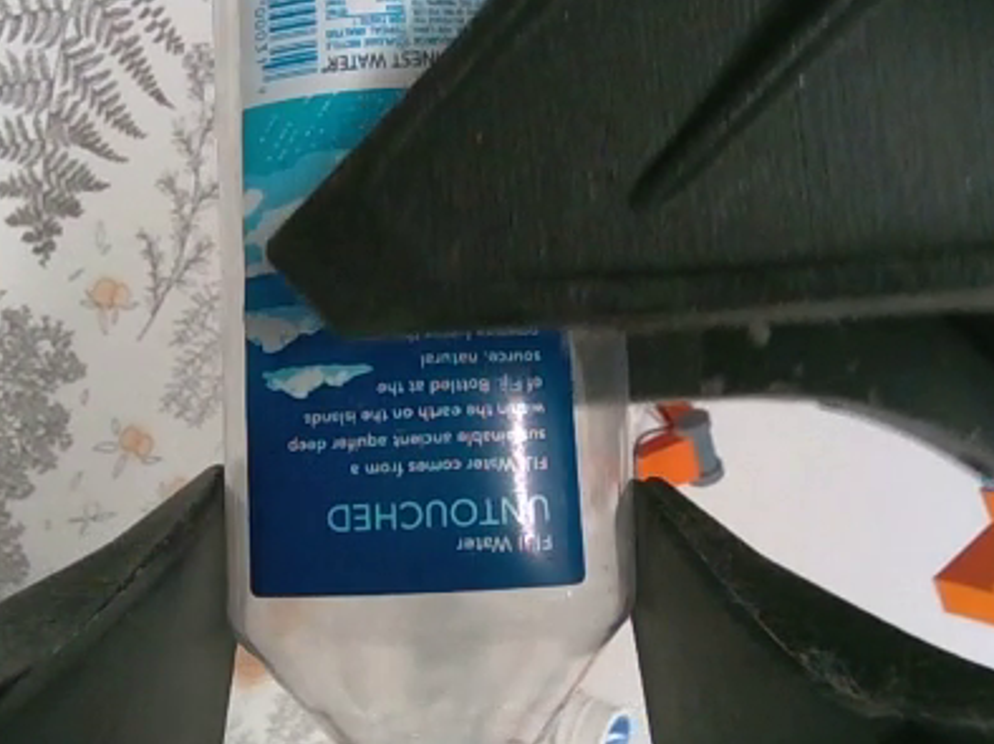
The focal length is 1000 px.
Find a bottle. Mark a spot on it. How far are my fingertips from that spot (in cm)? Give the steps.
Where the fingertips would meet: pixel (439, 494), depth ≈ 14.9 cm
Bottle: pixel (432, 561), depth ≈ 11.5 cm
Ahead = object depth − fingertip depth = 11.5 − 14.9 = -3.4 cm
Right of the fingertips ≈ 0.0 cm
Down from the fingertips ≈ 0.3 cm
Straight-line distance = √(ahead² + right² + down²) = √((-3.4)² + 0.0² + 0.3²) = 3.4 cm
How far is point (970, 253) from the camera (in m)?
0.084
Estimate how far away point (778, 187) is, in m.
0.089
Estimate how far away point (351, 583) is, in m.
0.115
